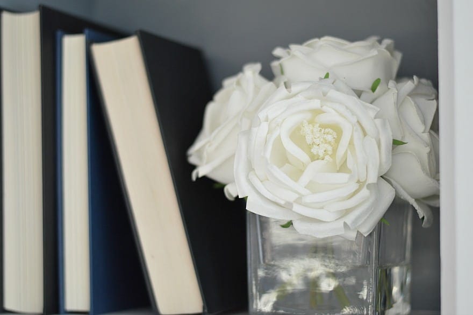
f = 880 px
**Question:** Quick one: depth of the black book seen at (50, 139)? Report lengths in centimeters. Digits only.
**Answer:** 66.1

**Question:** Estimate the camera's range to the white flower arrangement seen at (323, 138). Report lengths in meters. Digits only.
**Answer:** 0.557

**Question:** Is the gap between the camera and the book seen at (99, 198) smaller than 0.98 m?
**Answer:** yes

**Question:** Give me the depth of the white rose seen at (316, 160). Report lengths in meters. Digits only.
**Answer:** 0.562

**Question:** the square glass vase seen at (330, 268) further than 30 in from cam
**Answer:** no

